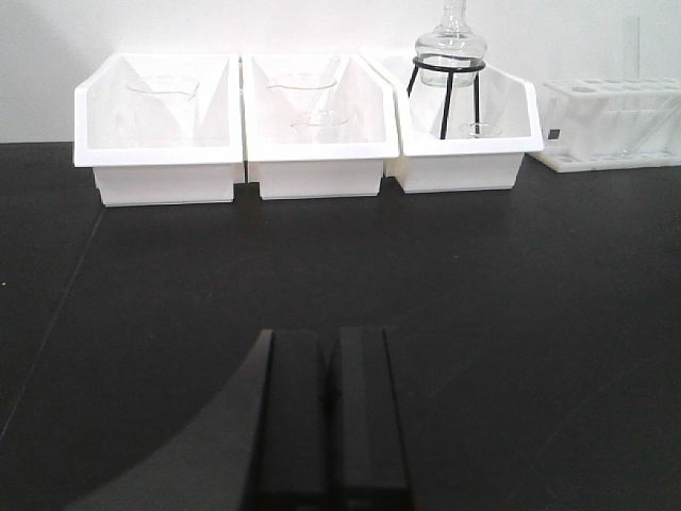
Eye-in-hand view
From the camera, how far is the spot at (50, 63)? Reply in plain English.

Measured from the camera, the spot at (50, 63) is 665 mm away.

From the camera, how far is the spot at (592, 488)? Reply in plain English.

Measured from the camera, the spot at (592, 488) is 273 mm away.

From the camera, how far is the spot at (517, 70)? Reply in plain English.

Measured from the camera, the spot at (517, 70) is 772 mm away.

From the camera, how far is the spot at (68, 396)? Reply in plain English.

Measured from the camera, the spot at (68, 396) is 319 mm away.

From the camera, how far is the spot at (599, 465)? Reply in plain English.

Measured from the camera, the spot at (599, 465) is 285 mm away.

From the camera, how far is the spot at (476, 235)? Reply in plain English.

Measured from the camera, the spot at (476, 235) is 513 mm away.

